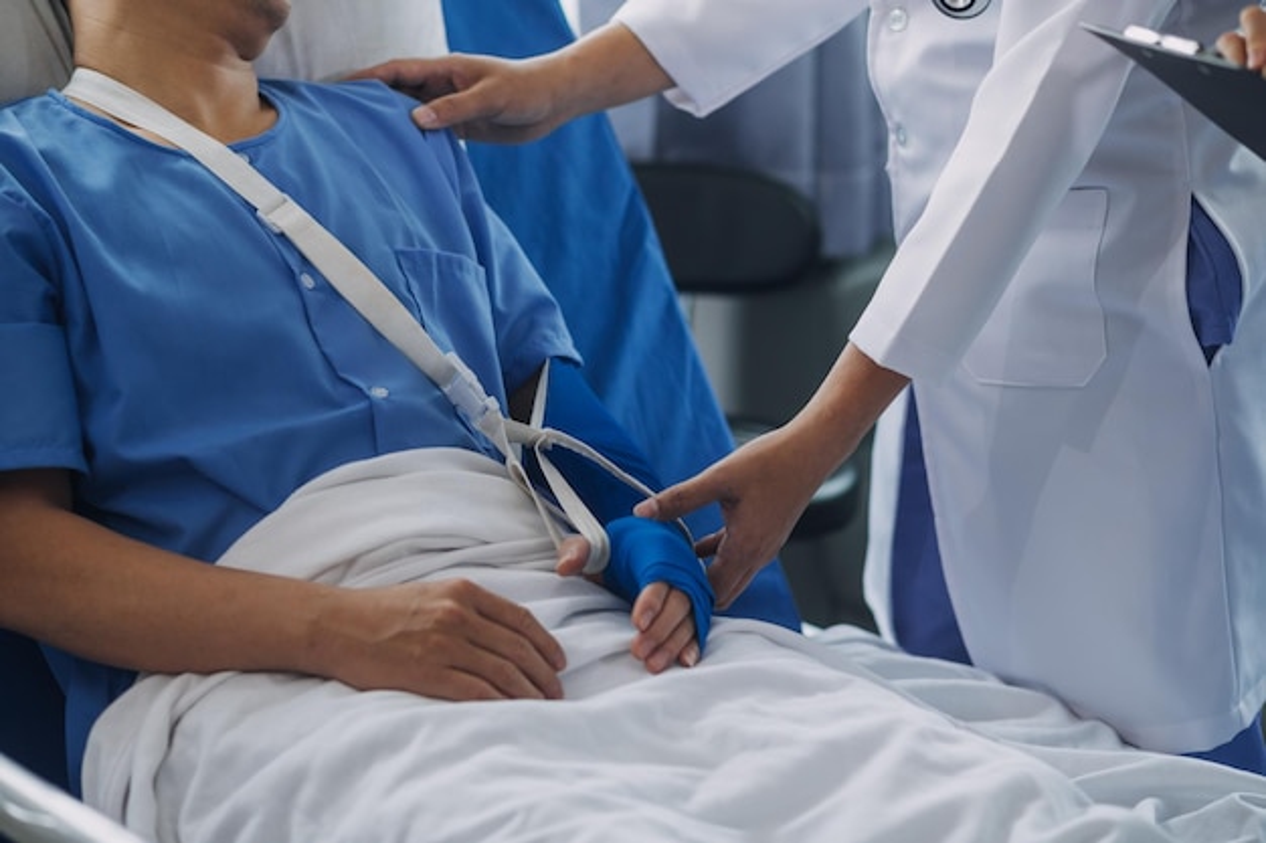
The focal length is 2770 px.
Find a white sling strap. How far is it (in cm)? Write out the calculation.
Pixel: (373, 310)
Opposite edges: (81, 67), (688, 534)
Apparent size = sqrt((688 - 81)^2 + (534 - 67)^2) = 766 px
Real size ≈ 54.0 cm
Distance = focal length * real size / apparent size = 2770 * 54.0 / 766 = 195.3 cm
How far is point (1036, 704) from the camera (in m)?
2.074
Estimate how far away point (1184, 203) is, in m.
1.996
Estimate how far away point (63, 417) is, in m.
1.824
